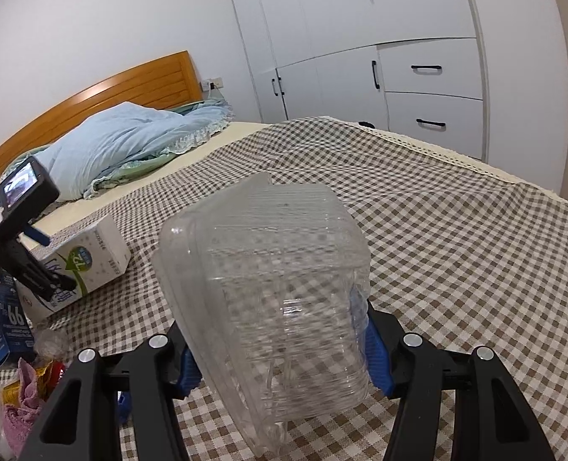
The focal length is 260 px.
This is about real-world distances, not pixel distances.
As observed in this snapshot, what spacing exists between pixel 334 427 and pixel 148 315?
0.652 ft

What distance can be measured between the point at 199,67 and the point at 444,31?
164.9 cm

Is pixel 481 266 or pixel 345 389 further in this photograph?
pixel 481 266

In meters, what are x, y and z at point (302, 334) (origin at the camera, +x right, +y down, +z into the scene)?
(0.006, 0.037, 0.087)

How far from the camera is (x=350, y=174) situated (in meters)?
0.376

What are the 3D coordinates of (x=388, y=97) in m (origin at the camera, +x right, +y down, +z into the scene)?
(0.416, -0.527, 0.875)

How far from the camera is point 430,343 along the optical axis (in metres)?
0.074

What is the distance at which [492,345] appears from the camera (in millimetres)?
119

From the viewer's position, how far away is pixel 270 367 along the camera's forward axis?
0.279ft

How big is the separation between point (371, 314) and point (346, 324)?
1.3cm

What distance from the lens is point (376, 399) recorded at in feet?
0.399

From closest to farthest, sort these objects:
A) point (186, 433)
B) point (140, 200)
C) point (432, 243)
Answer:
point (186, 433), point (432, 243), point (140, 200)

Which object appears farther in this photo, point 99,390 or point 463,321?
point 463,321

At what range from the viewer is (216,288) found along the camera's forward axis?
7.7cm

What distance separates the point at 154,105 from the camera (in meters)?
1.460

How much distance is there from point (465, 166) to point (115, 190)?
3.176ft

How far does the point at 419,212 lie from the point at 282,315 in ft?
0.773

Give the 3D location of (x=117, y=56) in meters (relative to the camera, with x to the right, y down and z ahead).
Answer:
(-1.174, -1.208, 1.232)

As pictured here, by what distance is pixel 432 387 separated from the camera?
0.055 m

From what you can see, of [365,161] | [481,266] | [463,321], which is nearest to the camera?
[463,321]

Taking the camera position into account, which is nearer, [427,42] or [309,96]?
[427,42]

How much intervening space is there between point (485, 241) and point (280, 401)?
0.230m

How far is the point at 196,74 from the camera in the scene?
1578 millimetres
